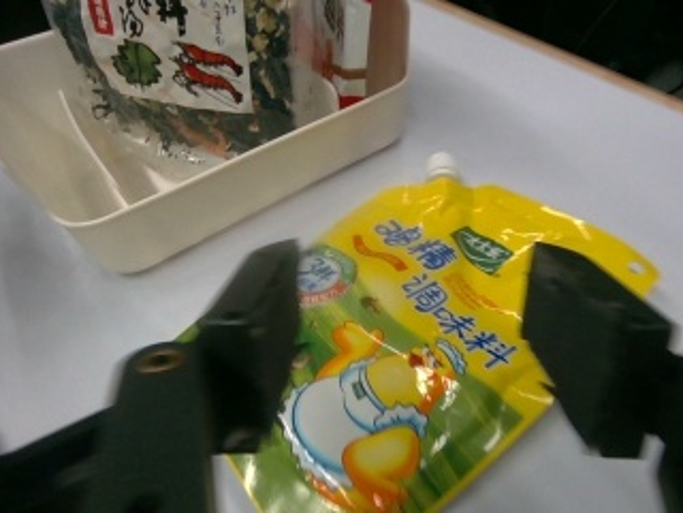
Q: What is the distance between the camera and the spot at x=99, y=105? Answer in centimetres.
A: 31 cm
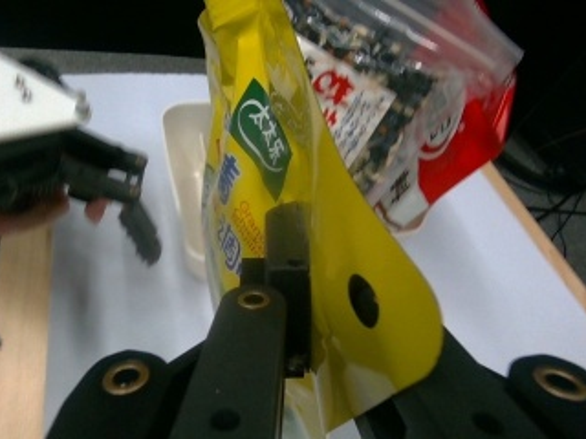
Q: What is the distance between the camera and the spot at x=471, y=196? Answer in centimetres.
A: 49 cm
